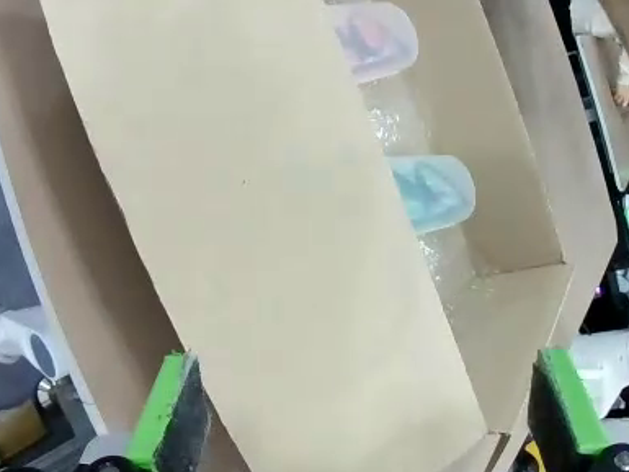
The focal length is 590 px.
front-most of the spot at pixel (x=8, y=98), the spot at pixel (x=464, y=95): spot at pixel (x=8, y=98)
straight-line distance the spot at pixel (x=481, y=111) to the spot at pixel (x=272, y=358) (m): 0.351
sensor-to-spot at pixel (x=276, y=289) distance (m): 0.263
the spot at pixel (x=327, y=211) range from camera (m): 0.278
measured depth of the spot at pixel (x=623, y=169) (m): 2.115
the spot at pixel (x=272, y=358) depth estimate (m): 0.261
